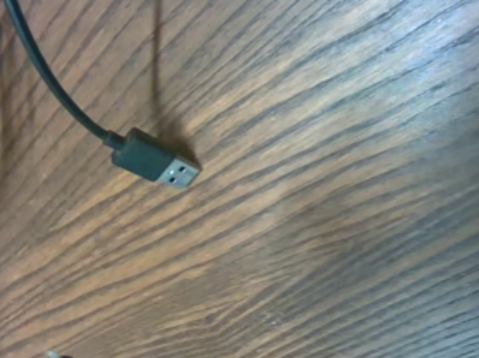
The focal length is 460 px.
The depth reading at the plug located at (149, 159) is 17 cm.
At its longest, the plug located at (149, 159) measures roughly 3 cm.
